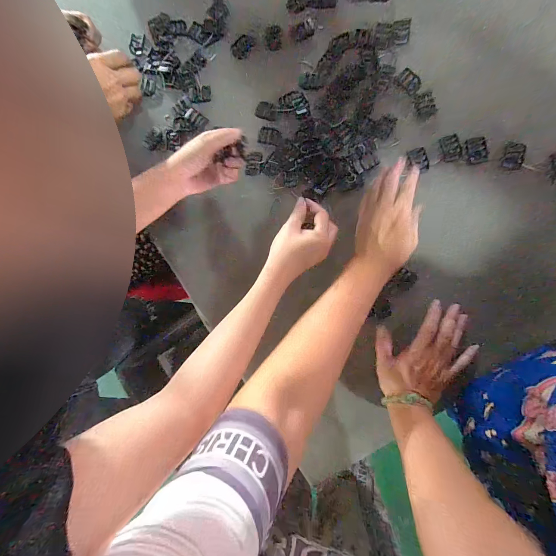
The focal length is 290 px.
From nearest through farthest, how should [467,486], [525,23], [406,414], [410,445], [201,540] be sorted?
[201,540], [467,486], [410,445], [406,414], [525,23]

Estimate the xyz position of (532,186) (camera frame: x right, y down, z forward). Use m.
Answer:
(0.360, -0.130, 0.407)

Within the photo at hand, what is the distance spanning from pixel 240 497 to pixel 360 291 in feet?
0.781

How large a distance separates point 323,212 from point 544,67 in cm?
39.2

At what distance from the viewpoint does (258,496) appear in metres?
0.195

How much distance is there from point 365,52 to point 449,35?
0.403ft

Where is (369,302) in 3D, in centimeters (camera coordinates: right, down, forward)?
(11.1, 2.9, 34.7)

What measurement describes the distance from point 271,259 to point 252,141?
23.9cm

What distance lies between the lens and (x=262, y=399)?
0.270 metres

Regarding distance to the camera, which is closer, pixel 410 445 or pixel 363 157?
pixel 410 445

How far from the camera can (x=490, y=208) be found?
16.55 inches

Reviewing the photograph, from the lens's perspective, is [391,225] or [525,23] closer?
[391,225]

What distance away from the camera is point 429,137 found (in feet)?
1.414

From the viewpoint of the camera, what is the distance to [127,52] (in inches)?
20.59

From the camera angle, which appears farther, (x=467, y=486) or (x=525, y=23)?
(x=525, y=23)

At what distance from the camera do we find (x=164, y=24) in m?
0.503

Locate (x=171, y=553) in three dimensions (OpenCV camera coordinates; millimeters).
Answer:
(-57, 147, 153)

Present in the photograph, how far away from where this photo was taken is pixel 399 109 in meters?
0.438

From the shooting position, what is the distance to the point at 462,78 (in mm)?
426

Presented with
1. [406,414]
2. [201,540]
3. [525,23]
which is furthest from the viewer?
[525,23]

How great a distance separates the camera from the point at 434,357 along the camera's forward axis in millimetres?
393

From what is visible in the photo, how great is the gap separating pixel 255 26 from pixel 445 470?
0.678 metres

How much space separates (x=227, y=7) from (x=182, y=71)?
0.130 metres
